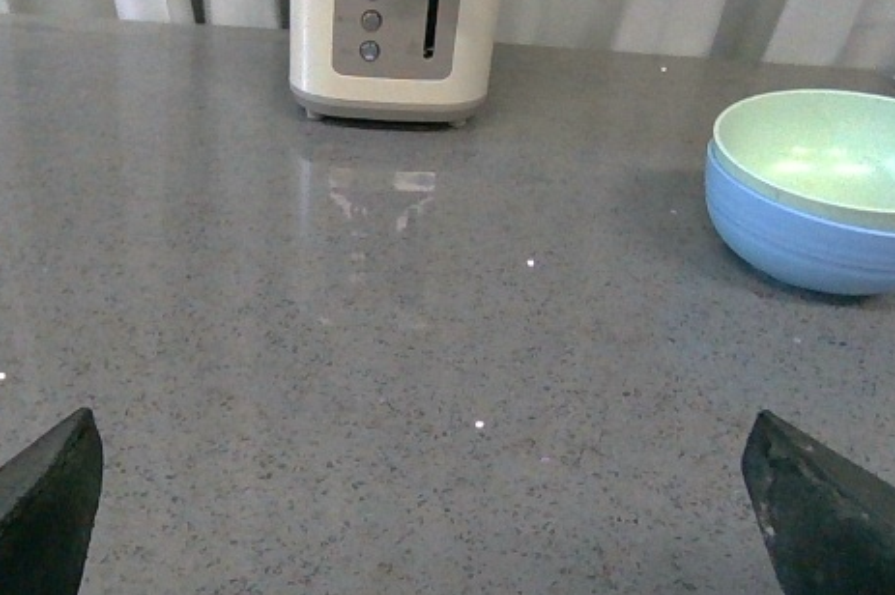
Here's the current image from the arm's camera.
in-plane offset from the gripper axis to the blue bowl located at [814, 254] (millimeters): right 221; down 108
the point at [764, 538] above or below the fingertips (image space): below
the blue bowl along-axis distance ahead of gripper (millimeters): 250
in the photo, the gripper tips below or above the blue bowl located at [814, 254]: below
